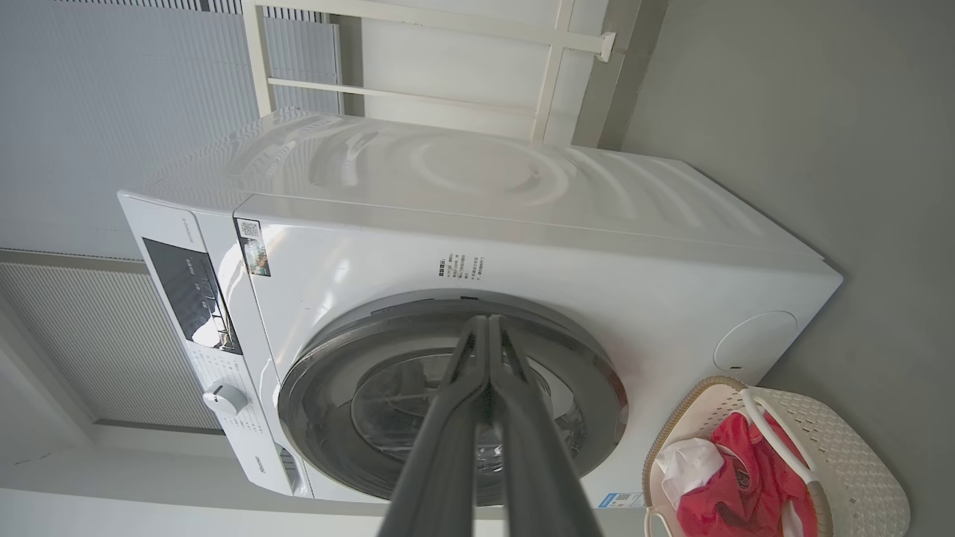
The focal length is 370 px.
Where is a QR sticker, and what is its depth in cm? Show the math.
Position in the image: (252, 246)
Opposite edges: (246, 218), (259, 275)
Apparent size = sqrt((259 - 246)**2 + (275 - 218)**2) = 58 px
Actual size ~ 6.2 cm
Distance = focal length * actual size / apparent size = 370 * 6.2 / 58 = 39.6 cm
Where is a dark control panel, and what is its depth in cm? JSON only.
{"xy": [190, 294], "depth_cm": 41.5}
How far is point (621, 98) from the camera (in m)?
1.012
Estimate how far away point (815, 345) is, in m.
0.472
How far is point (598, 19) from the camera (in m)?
1.076
